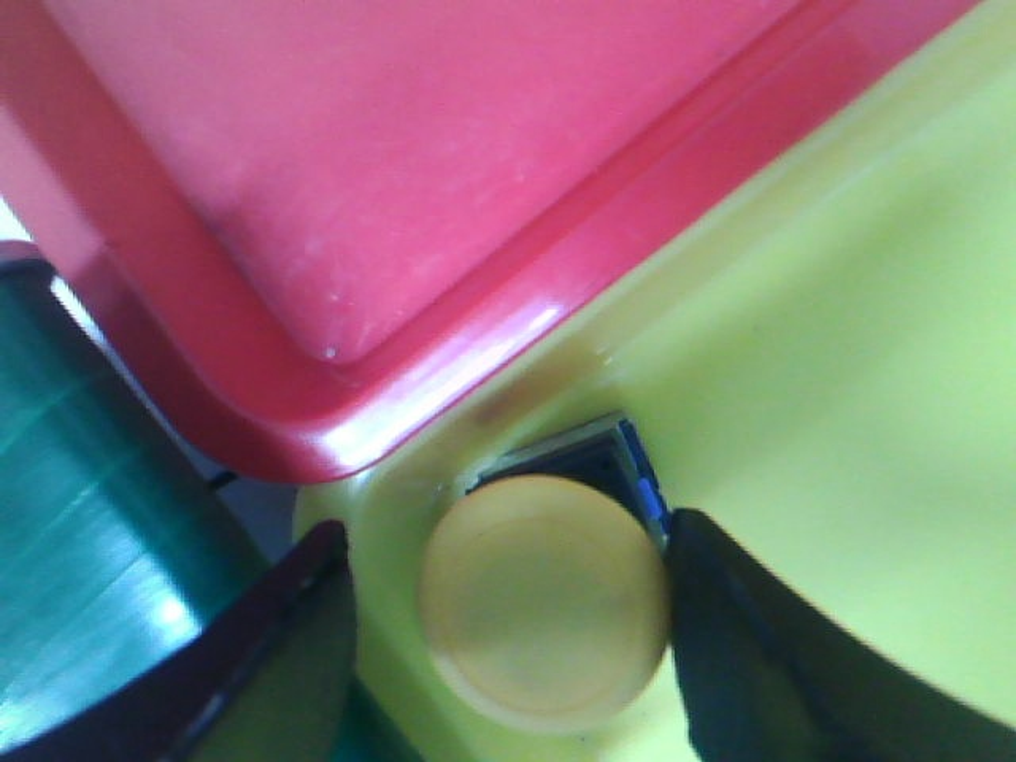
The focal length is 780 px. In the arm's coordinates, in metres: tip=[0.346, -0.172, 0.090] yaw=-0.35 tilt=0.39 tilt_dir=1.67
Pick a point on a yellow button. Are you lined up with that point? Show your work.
Yellow button: at (545, 611)
Going straight down, the gripper lands at: (523, 576)
Error right in the picture ≈ 0.004 m
Error up in the picture ≈ -0.005 m
Picture right, in the arm's axes = (cos(yaw), sin(yaw)) = (cos(-0.35), sin(-0.35)) = (0.939, -0.343)
Picture up, in the arm's axes = (-sin(yaw), cos(yaw)) = (0.343, 0.939)
Move = error right × picture right + error up × picture up = 0.004 × (0.939, -0.343) + (-0.005) × (0.343, 0.939) = (0.002, -0.006) m
New position = tip + move = (0.346, -0.172) + (0.002, -0.006) = (0.348, -0.178) m
Distance to move = √(0.002² + (-0.006)²) = 0.006 m
Lined up (within 0.02 m)? 0.006 < 0.02, so yes
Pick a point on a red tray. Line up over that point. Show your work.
Red tray: at (319, 210)
Going straight down, the gripper lands at: (523, 576)
Error right in the picture ≈ -0.060 m
Error up in the picture ≈ 0.069 m
Picture right, in the arm's axes = (cos(yaw), sin(yaw)) = (cos(-0.35), sin(-0.35)) = (0.939, -0.343)
Picture up, in the arm's axes = (-sin(yaw), cos(yaw)) = (0.343, 0.939)
Move = error right × picture right + error up × picture up = -0.060 × (0.939, -0.343) + 0.069 × (0.343, 0.939) = (-0.033, 0.085) m
New position = tip + move = (0.346, -0.172) + (-0.033, 0.085) = (0.313, -0.087) m
Distance to move = √((-0.033)² + 0.085²) = 0.091 m
Already lined up (within 0.02 m)? 0.091 ≥ 0.02, so no
